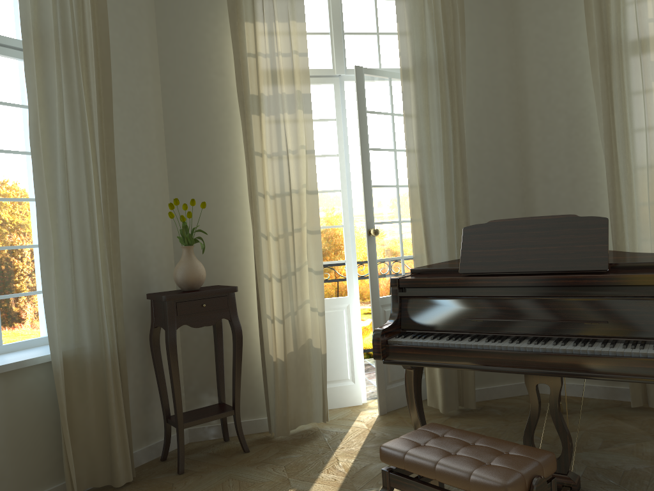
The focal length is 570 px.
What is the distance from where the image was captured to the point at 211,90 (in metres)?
4.11

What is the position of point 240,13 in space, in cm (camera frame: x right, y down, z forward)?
(-61, -164, 401)

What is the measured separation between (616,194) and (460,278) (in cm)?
188

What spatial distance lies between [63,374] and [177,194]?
147 centimetres

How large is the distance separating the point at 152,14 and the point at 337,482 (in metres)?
3.35

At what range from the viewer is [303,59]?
407 cm

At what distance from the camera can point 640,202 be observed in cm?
405

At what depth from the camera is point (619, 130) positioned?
4082mm

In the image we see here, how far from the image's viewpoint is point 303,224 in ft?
13.7

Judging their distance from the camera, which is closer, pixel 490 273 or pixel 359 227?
pixel 490 273

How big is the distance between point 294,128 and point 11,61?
5.97 feet

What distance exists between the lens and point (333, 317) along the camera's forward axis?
182 inches

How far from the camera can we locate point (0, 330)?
3.33m

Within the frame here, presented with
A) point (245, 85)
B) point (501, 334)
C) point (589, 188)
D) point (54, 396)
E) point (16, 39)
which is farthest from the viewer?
point (589, 188)

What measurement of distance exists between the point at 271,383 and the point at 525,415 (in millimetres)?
1872

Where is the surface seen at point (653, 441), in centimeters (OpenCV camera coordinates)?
(202, 121, 351)

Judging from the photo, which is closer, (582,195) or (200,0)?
(200,0)

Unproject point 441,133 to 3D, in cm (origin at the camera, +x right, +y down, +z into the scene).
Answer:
(87, -85, 432)

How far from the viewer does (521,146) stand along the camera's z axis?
462 cm

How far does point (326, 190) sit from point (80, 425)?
246 cm

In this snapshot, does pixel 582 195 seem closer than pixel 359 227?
Yes

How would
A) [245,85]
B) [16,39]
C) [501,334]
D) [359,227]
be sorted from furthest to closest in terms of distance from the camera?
[359,227] > [245,85] > [16,39] > [501,334]

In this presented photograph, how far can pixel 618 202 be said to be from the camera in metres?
4.10
